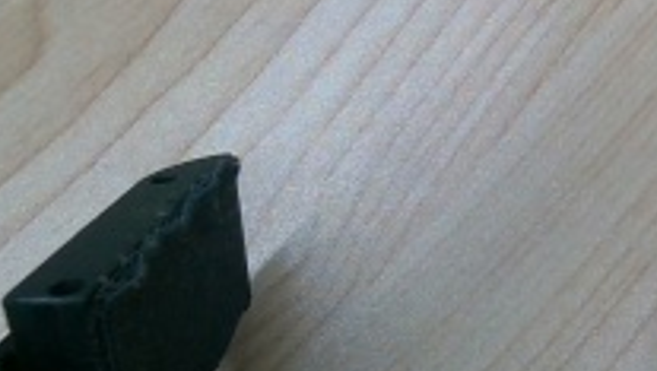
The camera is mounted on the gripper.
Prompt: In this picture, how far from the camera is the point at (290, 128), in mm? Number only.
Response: 117

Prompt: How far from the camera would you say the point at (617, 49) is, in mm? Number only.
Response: 114

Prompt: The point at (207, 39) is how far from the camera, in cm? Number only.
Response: 12.8

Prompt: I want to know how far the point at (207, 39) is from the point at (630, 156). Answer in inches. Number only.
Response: 3.0

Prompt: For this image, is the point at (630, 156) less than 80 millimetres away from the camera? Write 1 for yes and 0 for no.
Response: 0

